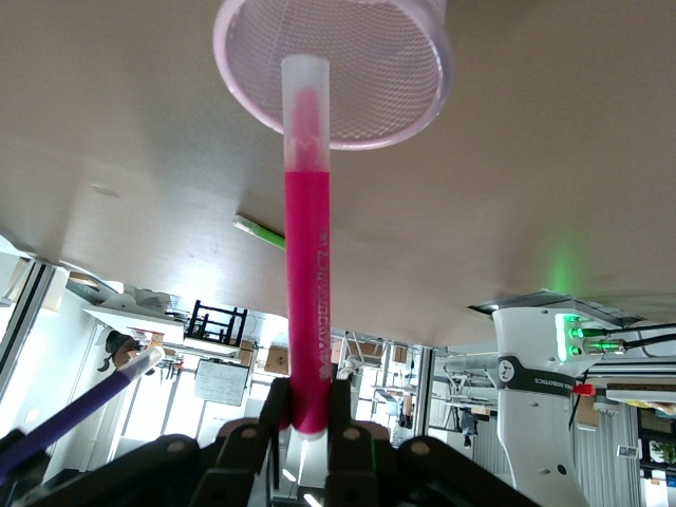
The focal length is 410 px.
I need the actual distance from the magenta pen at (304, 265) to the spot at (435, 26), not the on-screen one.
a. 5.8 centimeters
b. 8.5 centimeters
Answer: b
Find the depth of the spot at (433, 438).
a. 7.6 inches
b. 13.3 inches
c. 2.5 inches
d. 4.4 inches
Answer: d
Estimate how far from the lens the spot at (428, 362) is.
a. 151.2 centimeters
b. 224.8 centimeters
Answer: a
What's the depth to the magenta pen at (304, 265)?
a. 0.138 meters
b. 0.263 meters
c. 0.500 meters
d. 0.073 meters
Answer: a
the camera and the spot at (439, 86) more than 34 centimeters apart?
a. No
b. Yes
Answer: a
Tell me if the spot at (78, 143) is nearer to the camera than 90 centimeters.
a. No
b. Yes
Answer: b
